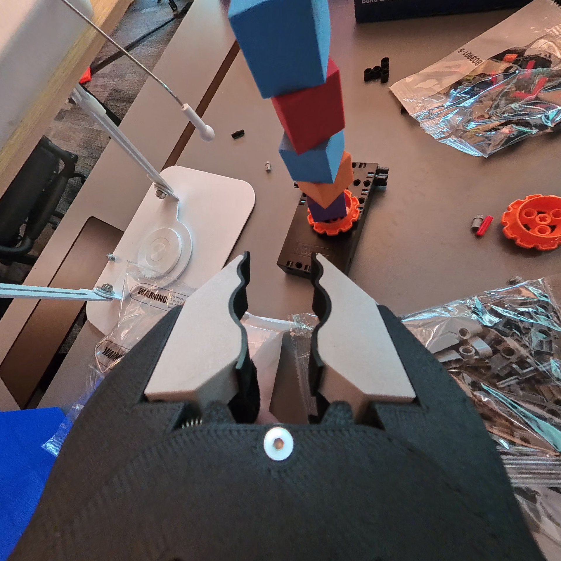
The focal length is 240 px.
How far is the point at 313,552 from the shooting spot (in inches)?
1.44

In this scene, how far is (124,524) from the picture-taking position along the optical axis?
39 mm

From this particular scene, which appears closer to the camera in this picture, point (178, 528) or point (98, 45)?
point (178, 528)

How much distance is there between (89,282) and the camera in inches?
12.40

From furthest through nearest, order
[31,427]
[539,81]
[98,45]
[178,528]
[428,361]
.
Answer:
[31,427] → [539,81] → [98,45] → [428,361] → [178,528]

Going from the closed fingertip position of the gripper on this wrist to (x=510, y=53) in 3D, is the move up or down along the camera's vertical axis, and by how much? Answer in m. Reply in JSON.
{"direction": "up", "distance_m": 0.173}

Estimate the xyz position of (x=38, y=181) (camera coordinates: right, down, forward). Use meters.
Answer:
(-0.971, -0.398, 0.944)

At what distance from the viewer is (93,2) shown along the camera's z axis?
5.11 inches

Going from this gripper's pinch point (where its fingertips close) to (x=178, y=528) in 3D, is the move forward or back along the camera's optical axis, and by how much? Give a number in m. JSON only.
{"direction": "back", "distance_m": 0.113}

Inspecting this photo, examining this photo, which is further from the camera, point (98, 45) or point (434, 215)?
point (434, 215)

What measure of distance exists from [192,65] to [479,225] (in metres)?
0.457

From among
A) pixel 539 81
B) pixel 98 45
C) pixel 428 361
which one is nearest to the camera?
pixel 428 361

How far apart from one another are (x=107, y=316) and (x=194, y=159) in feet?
0.733

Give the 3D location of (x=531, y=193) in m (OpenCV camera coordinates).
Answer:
(0.183, -0.063, 0.172)

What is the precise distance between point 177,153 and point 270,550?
389 millimetres

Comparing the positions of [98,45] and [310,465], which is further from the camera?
[98,45]

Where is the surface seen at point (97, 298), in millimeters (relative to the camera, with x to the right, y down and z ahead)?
(-192, 19, 246)

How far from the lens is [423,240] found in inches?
7.43

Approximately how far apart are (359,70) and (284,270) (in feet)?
0.780

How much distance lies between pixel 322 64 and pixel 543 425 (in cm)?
19.9

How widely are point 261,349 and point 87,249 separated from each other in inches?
12.52

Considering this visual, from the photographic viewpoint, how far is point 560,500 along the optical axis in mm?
113

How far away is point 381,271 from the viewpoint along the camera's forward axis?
0.194m

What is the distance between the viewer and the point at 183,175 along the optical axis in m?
0.303

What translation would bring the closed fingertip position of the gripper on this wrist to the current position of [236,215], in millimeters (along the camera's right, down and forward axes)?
(-48, -56, 105)

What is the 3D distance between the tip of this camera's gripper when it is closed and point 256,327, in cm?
6.6

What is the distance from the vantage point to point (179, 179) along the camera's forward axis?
303mm
